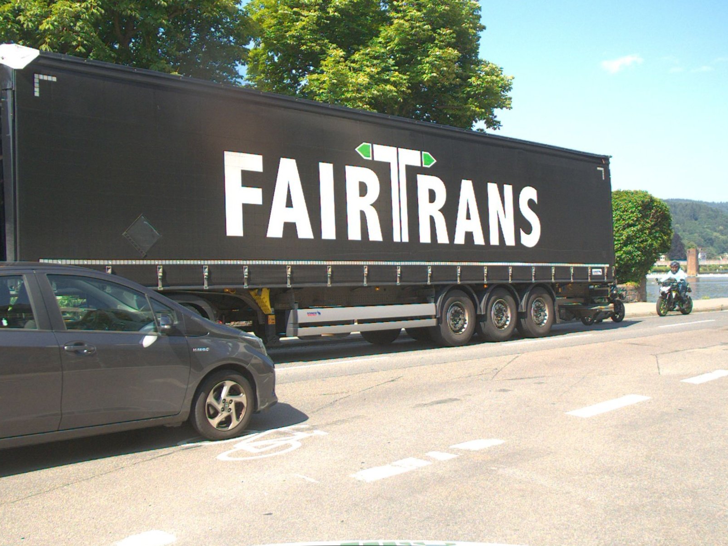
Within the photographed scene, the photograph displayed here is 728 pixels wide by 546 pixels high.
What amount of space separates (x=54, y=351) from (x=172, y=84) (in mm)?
5660

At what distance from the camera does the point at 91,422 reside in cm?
558

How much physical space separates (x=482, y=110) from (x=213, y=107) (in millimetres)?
18046

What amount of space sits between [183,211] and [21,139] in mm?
2202

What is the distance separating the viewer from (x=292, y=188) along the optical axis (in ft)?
37.7

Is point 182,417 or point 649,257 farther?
point 649,257

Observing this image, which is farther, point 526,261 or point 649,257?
point 649,257

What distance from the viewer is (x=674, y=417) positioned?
7369 mm

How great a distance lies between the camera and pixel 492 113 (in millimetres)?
28087

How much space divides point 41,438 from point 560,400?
536 centimetres

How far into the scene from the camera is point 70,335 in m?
5.71

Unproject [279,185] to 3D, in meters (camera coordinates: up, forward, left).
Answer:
(1.30, 11.37, 1.32)

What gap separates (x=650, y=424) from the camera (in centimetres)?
706

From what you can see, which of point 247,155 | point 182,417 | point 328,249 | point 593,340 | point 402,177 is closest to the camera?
point 182,417

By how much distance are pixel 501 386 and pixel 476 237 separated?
5732 millimetres

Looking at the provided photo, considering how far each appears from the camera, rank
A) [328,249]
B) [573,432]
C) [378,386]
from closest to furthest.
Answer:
[573,432], [378,386], [328,249]

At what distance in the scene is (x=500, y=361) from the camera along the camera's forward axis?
37.7ft

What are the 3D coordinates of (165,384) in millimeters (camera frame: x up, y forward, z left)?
(-869, 6004, 1623)

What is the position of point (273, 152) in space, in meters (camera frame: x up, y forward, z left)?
(1.76, 11.22, 1.38)

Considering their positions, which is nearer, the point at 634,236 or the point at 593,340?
the point at 593,340

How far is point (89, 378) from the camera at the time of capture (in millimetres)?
5562

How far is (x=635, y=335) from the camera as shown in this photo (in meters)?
15.3

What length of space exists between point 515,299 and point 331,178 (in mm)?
5289
